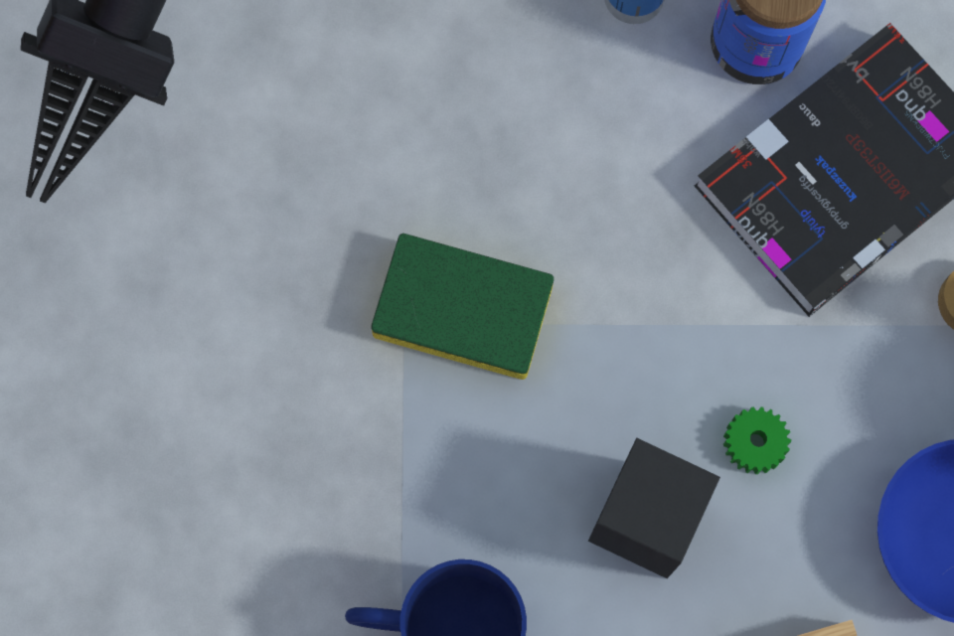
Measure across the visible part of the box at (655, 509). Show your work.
Real size ≈ 5.8 cm
Opposite edges: (612, 489), (696, 529)
Apparent size = sqrt((696 - 612)^2 + (529 - 489)^2) = 93 px
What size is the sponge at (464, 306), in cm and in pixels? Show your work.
Real size ≈ 11.0 cm
Opposite edges: (384, 284), (539, 327)
Apparent size = sqrt((539 - 384)^2 + (327 - 284)^2) = 161 px
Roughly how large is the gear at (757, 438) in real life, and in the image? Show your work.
Real size ≈ 4.4 cm
Opposite edges: (734, 462), (779, 417)
Apparent size = sqrt((779 - 734)^2 + (462 - 417)^2) = 64 px
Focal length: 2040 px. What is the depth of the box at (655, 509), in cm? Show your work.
Depth = focal length * real size / apparent size = 2040 * 5.8 / 93 = 127.2 cm
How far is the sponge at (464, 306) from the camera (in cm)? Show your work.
Depth = focal length * real size / apparent size = 2040 * 11.0 / 161 = 139.4 cm
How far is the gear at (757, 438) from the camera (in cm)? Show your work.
Depth = focal length * real size / apparent size = 2040 * 4.4 / 64 = 140.2 cm
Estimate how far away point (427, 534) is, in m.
1.365
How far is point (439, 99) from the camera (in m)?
1.438
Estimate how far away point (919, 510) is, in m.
1.368
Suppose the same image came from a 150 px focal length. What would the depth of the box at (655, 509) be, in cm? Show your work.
Depth = focal length * real size / apparent size = 150 * 5.8 / 93 = 9.4 cm
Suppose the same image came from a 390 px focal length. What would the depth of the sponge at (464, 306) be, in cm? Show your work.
Depth = focal length * real size / apparent size = 390 * 11.0 / 161 = 26.6 cm
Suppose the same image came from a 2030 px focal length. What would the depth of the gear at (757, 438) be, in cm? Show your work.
Depth = focal length * real size / apparent size = 2030 * 4.4 / 64 = 139.6 cm
